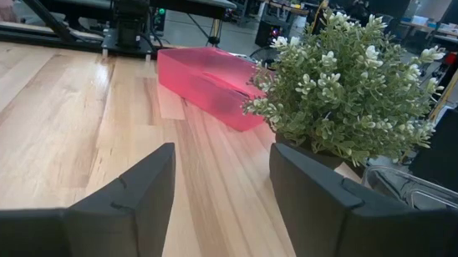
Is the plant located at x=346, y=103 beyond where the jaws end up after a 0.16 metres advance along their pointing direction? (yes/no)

no

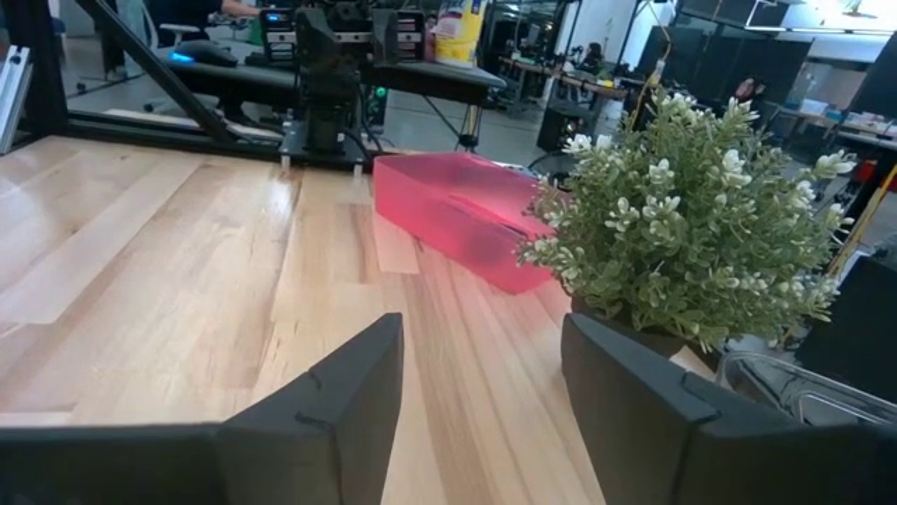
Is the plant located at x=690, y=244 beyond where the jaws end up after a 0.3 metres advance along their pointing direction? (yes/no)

no

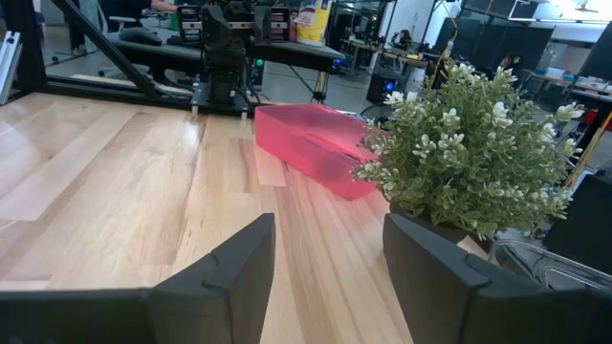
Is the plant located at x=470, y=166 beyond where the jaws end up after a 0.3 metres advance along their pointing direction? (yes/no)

no

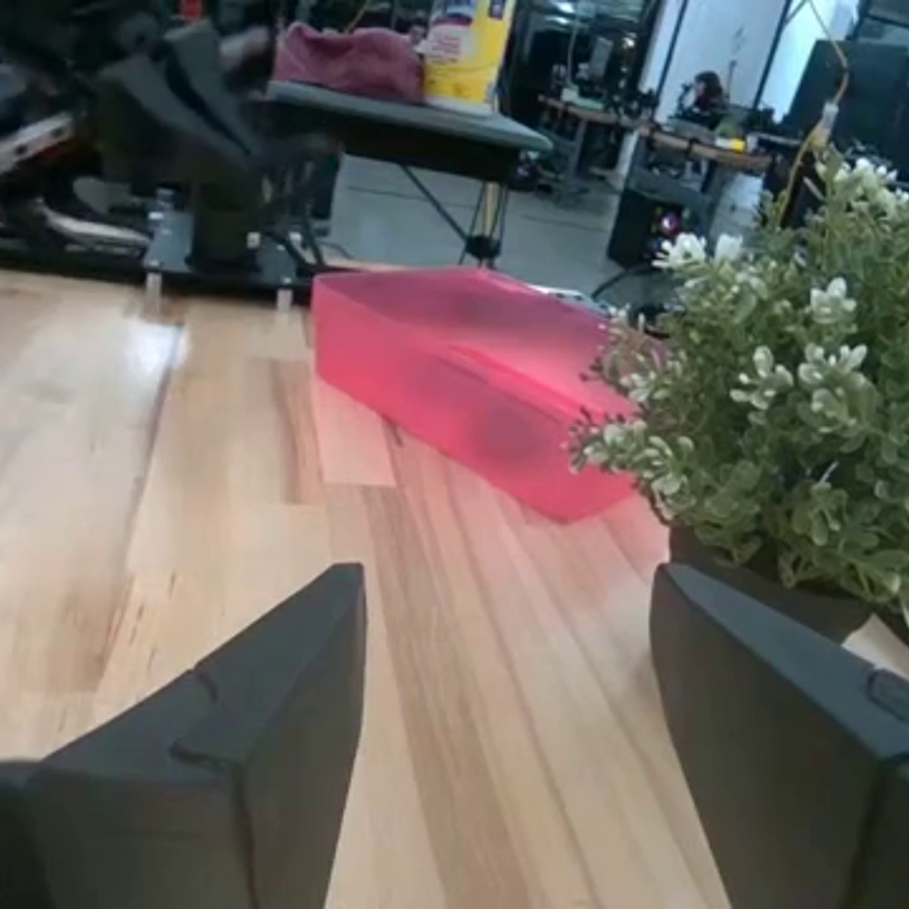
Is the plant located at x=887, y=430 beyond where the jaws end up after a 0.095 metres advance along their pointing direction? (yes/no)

yes

